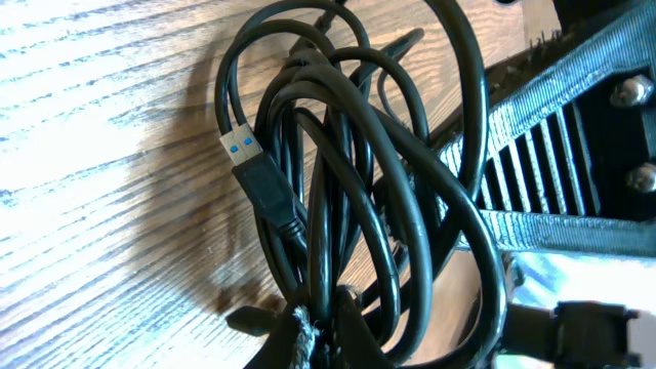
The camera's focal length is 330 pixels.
Prompt: How much more distant than pixel column 614, row 57 is pixel column 212, row 214?
Response: About 2.9 inches

Prompt: dist pixel column 43, row 340 to pixel column 614, row 57?
Response: About 7.0 inches

Prompt: At what distance from the camera does pixel column 390, row 273 appear?
Response: About 3.2 inches

Prompt: Looking at this photo, what's the depth of pixel column 212, row 271?
Response: About 5.9 inches

Prompt: So how far away from us is pixel column 268, row 299 in this picture?
Response: About 7.0 inches

Prompt: Report the point-to-point distance between pixel column 268, row 299 and pixel column 110, row 202.
Response: About 3.6 inches

Prompt: depth from camera for pixel column 43, row 340
Response: About 4.1 inches

Prompt: What's the camera's distance to pixel column 110, row 202?
Response: About 4.7 inches

